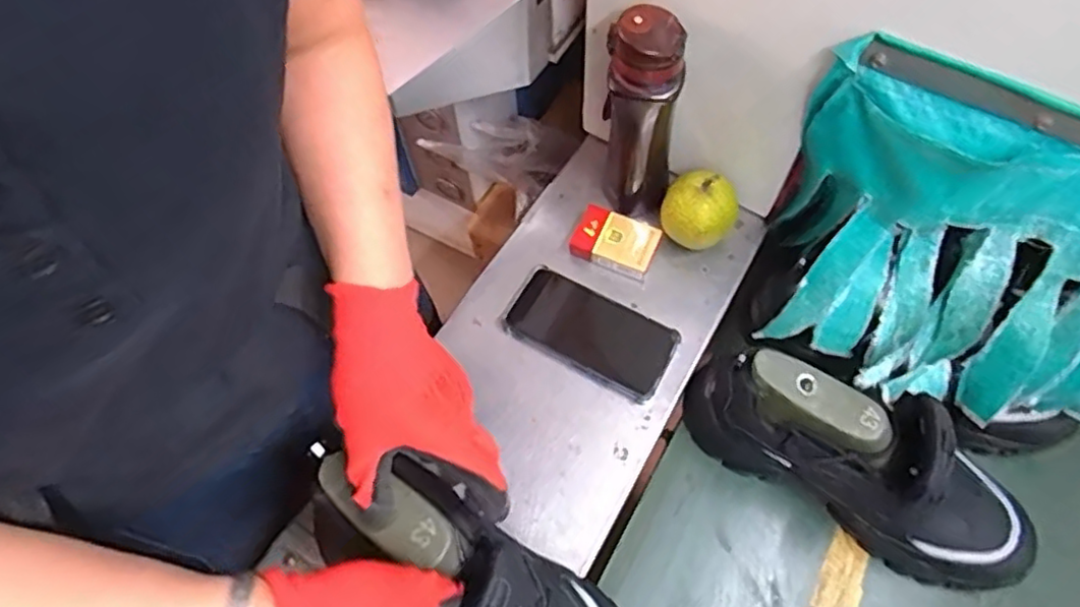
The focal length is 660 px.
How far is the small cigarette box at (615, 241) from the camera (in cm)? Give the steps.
Edge pixels: (574, 225), (654, 255)
Real span ≈ 9.1 cm
Span in the image = √((654 − 574)² + (255 − 225)²) = 85 px
Depth = focal length × real span / span in the image = 660 × 9.1 / 85 = 70.7 cm
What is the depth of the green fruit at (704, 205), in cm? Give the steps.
Edge pixels: (699, 169), (699, 251)
Real span ≈ 8.6 cm
Span in the image = 251 − 169 = 82 px
Depth = focal length × real span / span in the image = 660 × 8.6 / 82 = 69.2 cm
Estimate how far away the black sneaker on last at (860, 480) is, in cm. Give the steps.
Edge pixels: (702, 365), (1031, 569)
Real span ≈ 33.4 cm
Span in the image = √((1031 − 702)² + (569 − 365)²) = 387 px
Depth = focal length × real span / span in the image = 660 × 33.4 / 387 = 57.0 cm
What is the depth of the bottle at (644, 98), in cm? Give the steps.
Edge pixels: (649, 4), (637, 216)
Real span ≈ 20.9 cm
Span in the image = √((649 − 637)² + (216 − 4)²) = 212 px
Depth = focal length × real span / span in the image = 660 × 20.9 / 212 = 65.1 cm
